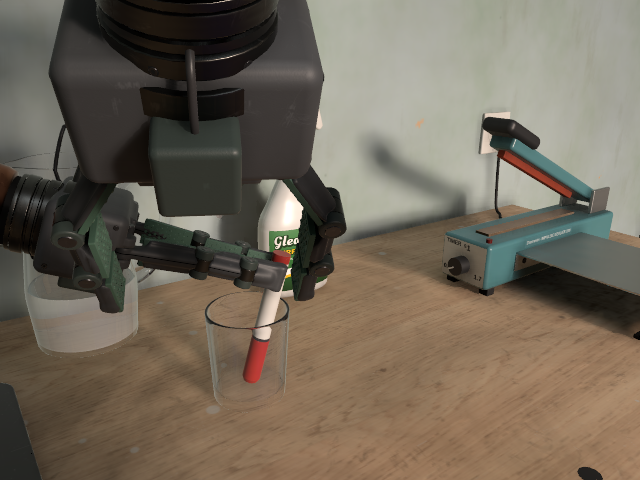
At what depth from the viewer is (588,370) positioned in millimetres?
590

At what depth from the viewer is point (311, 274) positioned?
332mm

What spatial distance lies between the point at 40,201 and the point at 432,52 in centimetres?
76.8

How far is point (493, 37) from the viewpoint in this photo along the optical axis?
106.3 centimetres

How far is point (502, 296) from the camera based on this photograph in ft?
2.521

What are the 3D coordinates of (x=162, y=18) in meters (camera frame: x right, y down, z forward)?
(-0.048, -0.067, 0.165)

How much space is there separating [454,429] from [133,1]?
17.65 inches

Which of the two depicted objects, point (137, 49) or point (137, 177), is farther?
point (137, 177)

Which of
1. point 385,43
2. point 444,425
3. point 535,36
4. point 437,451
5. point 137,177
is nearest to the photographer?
point 137,177

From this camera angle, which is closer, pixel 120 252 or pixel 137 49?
pixel 137 49

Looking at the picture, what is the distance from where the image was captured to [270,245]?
720mm

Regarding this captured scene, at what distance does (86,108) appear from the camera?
18.9 centimetres

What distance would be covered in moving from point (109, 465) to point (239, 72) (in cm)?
38.1

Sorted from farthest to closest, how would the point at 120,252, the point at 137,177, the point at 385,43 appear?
the point at 385,43 > the point at 120,252 > the point at 137,177

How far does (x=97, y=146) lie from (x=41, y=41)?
0.518 metres

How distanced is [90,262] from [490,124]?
0.596 meters

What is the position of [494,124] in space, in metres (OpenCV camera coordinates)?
(0.236, -0.156, 0.733)

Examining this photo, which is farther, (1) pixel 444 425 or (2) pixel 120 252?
(1) pixel 444 425

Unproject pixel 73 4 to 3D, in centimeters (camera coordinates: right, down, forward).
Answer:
(-8.9, -8.5, 19.6)

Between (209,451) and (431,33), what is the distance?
80.1cm

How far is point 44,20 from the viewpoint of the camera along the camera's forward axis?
24.33 inches

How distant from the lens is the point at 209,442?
1.549ft

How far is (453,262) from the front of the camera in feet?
2.511
